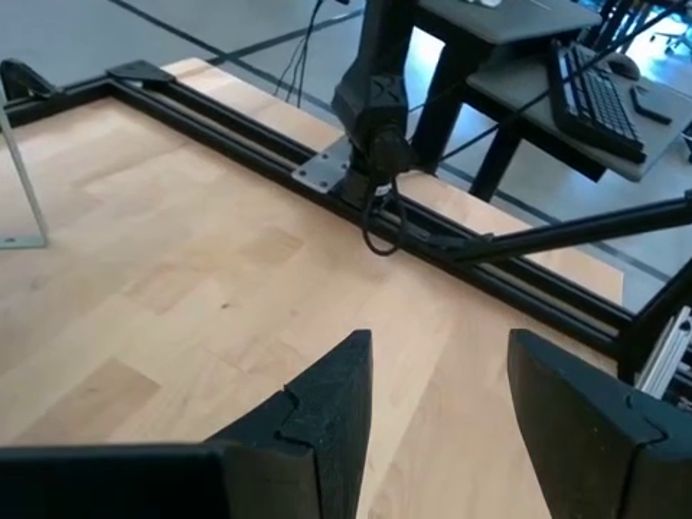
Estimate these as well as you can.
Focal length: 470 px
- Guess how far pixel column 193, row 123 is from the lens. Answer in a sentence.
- The z-distance from the camera to pixel column 193, row 123 is 62.6 centimeters.
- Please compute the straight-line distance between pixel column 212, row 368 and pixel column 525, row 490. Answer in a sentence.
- The segment joining pixel column 212, row 368 and pixel column 525, row 490 has a length of 28.0 centimeters.
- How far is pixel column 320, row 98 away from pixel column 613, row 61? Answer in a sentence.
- The 3D distance between pixel column 320, row 98 and pixel column 613, row 61 comes to 183.1 centimeters.
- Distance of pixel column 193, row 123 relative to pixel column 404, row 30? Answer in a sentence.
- The straight-line distance between pixel column 404, row 30 and pixel column 193, row 123 is 31.3 centimeters.
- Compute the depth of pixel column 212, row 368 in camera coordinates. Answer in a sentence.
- The estimated depth of pixel column 212, row 368 from the camera is 40.0 centimeters.
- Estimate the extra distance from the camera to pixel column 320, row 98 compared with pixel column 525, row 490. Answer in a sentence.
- Measured from the camera, pixel column 320, row 98 sits behind pixel column 525, row 490 by 230.6 centimeters.
